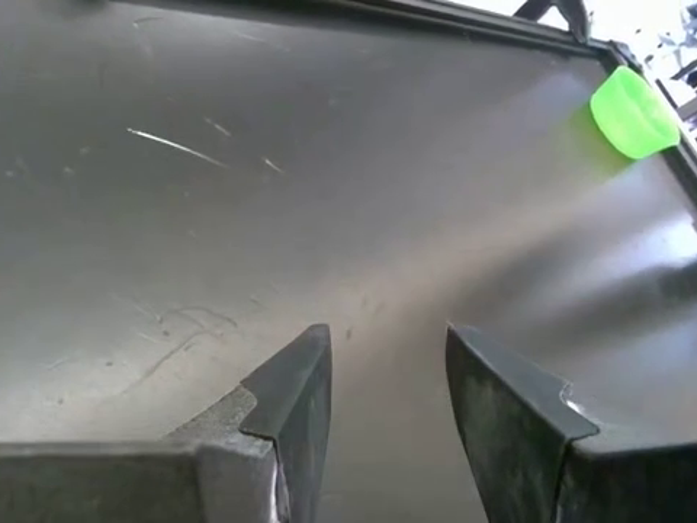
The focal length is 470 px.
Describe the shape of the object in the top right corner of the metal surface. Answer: It is rounded and cup-like, with a flattened end.
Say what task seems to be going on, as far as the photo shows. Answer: The open gripper is over a metal surface holding a green cup-like object, perhaps to pick it up, but the exact task isn't clear.
How far away does the smallest bright green bowl near (632,111) sit from the point where this was shot? Roughly is fine. Reply in plain English. Answer: Along the camera's viewing axis, the smallest bright green bowl near (632,111) is 47 cm out.
What's the z-distance of the spot at (310,471) from the camera? Roughly is fine. Reply in plain English. Answer: The distance from the camera to the spot at (310,471) is 8 cm.
Does the gap between the lens and the spot at (336,497) exceed 10 cm? Write 1 for yes and 0 for no. Answer: 1
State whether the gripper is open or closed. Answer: The gripper is open, with a gap between its two fingers.
